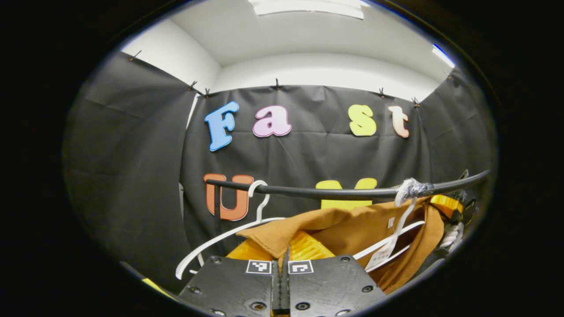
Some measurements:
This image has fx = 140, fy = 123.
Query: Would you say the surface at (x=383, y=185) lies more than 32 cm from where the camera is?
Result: Yes.
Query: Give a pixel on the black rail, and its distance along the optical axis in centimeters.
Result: (x=343, y=192), 16 cm
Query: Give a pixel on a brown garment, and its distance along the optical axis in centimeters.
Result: (x=352, y=229), 15 cm
